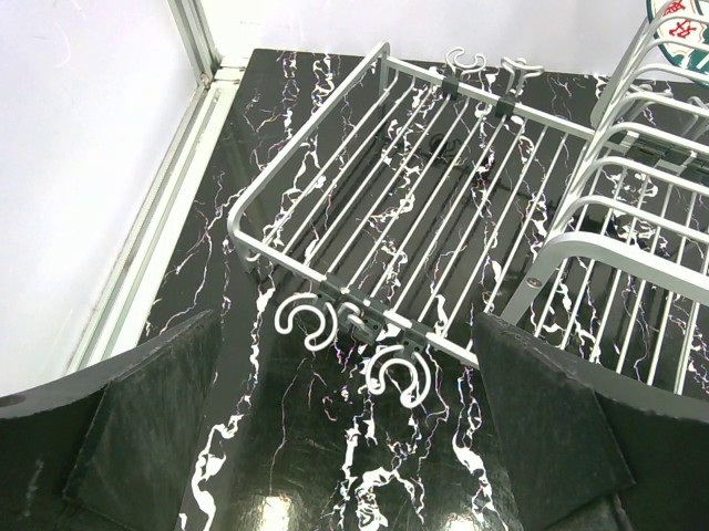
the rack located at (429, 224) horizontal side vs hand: right
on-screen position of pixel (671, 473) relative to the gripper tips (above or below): below
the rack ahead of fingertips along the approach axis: 269 mm
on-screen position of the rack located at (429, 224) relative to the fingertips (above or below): above
